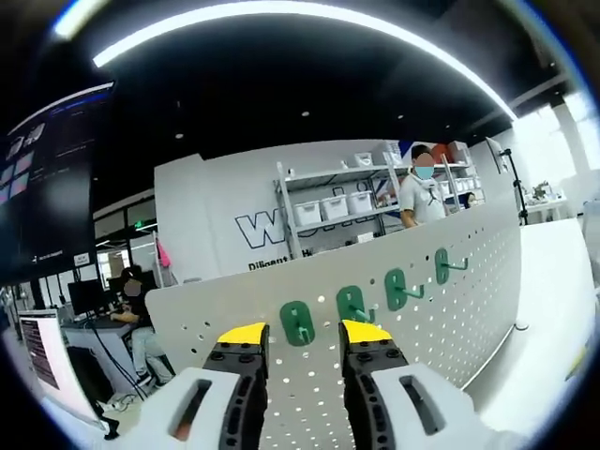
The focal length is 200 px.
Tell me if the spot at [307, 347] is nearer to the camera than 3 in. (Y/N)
N.
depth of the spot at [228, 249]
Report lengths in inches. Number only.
96.9
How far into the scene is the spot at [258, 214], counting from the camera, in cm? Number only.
262.6
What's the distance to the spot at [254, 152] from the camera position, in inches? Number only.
107.2
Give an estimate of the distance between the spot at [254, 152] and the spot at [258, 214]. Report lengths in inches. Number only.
37.4
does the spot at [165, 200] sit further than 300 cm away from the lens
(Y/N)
N.
